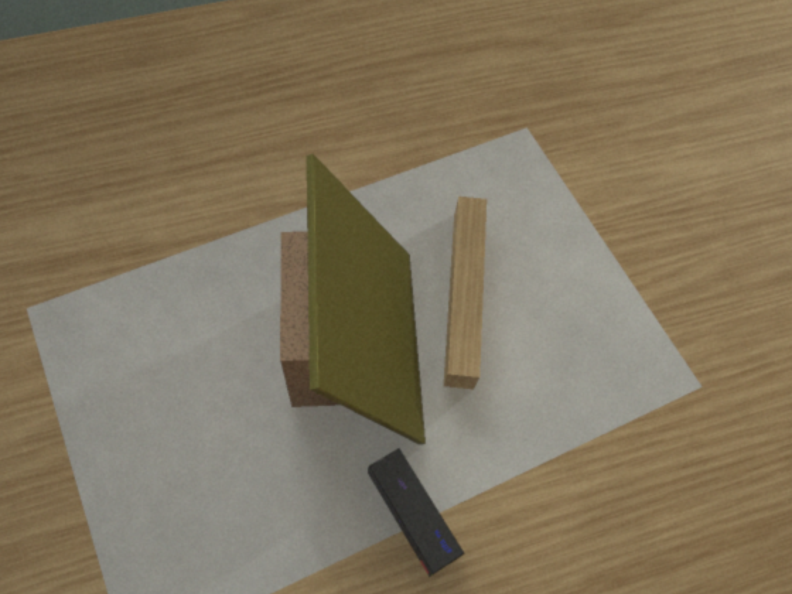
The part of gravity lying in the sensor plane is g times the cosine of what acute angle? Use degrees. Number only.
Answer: 64
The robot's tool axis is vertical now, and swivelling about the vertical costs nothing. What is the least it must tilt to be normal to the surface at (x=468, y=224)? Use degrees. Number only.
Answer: 0
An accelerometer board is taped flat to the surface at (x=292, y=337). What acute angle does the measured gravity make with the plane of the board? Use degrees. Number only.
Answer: 90
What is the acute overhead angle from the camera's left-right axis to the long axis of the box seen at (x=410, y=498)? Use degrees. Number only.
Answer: 58
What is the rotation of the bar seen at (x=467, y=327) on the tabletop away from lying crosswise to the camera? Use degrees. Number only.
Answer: 85
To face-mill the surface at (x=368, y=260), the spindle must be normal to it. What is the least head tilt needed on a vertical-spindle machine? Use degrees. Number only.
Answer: 62
